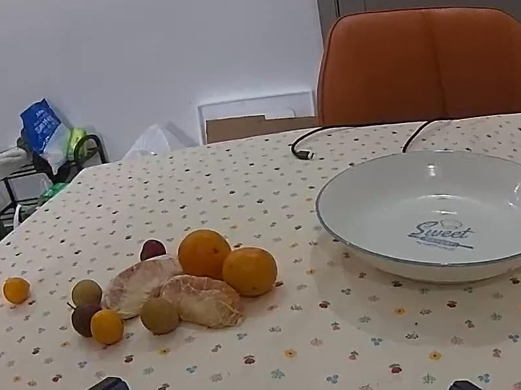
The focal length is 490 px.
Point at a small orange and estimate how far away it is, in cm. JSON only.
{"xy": [251, 271], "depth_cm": 35.2}
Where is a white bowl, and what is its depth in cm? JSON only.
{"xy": [423, 215], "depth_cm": 42.8}
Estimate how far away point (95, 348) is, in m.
0.344
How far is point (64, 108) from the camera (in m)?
1.963
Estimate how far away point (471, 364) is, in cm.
27.7
